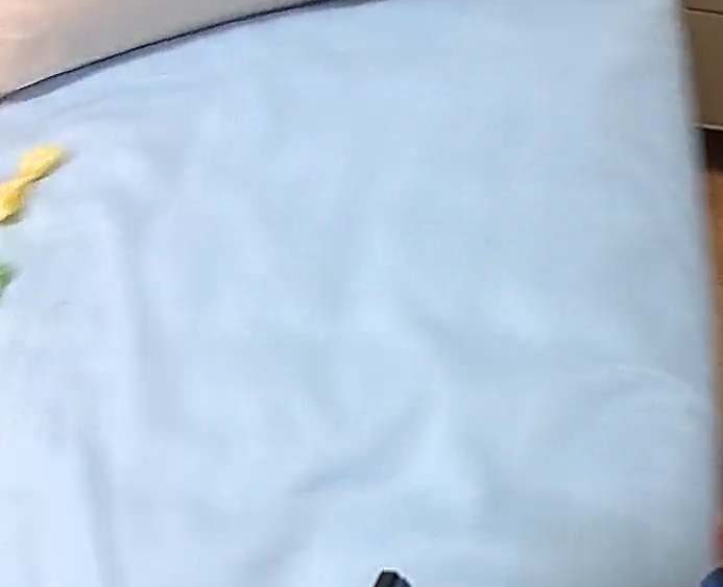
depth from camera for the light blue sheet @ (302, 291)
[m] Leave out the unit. 0.279
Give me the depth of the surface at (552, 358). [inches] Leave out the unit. 9.2
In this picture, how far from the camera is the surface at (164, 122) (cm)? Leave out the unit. 38.1
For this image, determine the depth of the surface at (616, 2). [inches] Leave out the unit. 14.7
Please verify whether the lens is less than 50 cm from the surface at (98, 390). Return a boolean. true
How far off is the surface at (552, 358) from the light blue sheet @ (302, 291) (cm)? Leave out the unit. 11.1
